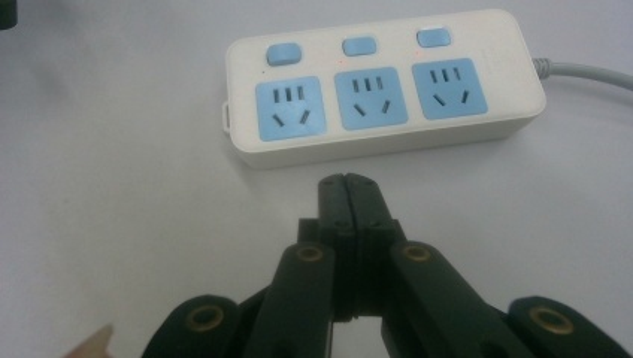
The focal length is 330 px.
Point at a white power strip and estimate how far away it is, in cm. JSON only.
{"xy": [423, 82], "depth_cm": 17.2}
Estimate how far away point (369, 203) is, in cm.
9.3
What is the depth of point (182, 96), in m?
0.206
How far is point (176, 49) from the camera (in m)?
0.215
